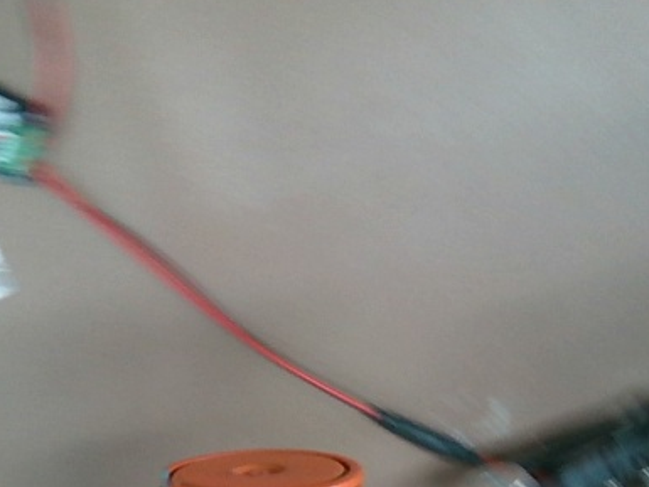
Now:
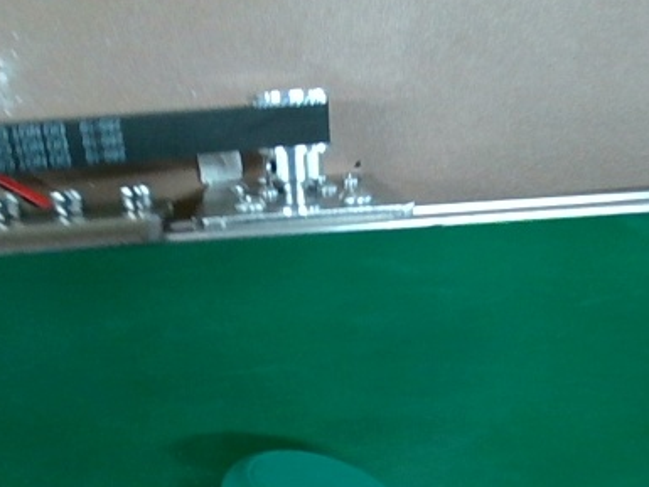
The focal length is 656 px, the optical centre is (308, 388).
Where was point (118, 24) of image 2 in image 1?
[560, 368]
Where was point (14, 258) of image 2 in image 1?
out of view
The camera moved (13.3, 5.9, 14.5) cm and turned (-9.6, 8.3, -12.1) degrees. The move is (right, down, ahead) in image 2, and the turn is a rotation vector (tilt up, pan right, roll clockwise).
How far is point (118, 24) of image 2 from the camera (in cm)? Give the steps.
Same point in image 1: (560, 368)
Lens distortion: small
With the camera's turn undone = (560, 368) rotated by (9.6, -8.3, 12.1) degrees = (469, 303)
Parallax in x = 469 - 118 = 351 px
Pixels from centre = 469 - 308 = 161 px
Depth = (focal length × move right - pixels from centre × move ahead) / parallax = (656 × 13.3 - 161 × 14.5) / 351 = (8724.8 - 2334.5) / 351 = 6390.3 / 351 = 18.2 cm
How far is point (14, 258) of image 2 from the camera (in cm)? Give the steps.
Same point in image 1: out of view, so can't triangulate
Depth by eye ≈ 13.8 cm
